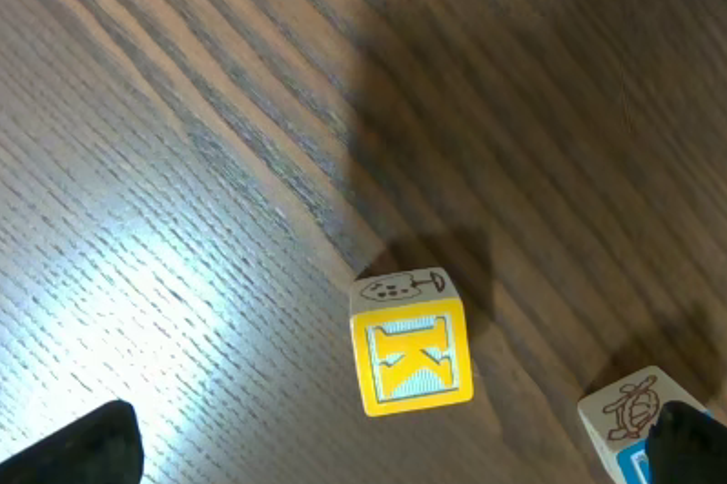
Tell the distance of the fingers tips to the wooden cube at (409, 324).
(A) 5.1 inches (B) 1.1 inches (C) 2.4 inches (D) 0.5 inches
C
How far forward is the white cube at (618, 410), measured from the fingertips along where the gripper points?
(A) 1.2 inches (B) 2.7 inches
B
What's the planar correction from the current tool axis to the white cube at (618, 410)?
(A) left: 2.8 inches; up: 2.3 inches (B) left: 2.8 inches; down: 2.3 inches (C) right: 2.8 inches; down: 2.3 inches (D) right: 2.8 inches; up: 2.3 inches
C
